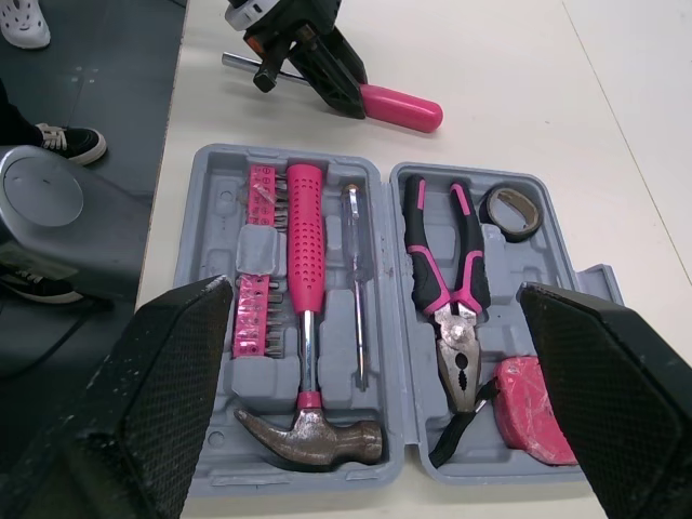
<question>How distant is the tape roll @ (510, 211) from the spot at (236, 500)? [m]</question>
<answer>0.252 meters</answer>
<question>What's the distance to the hammer @ (307, 324) from the camera position? [m]</question>
<answer>0.236 meters</answer>
<question>What is the depth value of the spot at (373, 480)? [m]</question>
<answer>0.204 meters</answer>
<question>Report the point-to-point distance between the spot at (579, 347) and the hammer @ (307, 324). [m]</question>
<answer>0.173 meters</answer>
